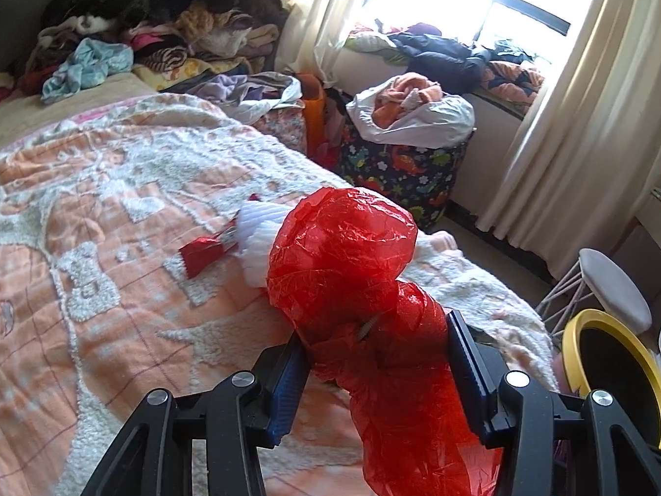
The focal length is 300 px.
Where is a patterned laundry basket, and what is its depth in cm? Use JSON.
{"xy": [416, 178], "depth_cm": 107.6}
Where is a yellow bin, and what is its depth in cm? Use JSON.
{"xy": [603, 355], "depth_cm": 35.8}
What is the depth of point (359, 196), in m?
0.111
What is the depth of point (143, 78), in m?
0.826
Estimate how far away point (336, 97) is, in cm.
146.9
